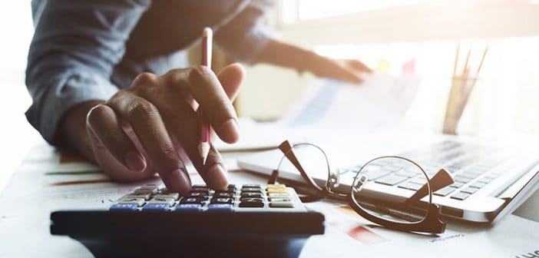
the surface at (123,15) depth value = 67 centimeters
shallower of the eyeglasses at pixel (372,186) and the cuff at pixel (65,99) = the eyeglasses
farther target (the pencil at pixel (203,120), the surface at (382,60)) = the surface at (382,60)
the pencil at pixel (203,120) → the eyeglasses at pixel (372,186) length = 15 centimeters
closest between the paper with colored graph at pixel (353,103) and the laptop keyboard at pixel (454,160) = the laptop keyboard
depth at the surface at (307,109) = 88 centimeters
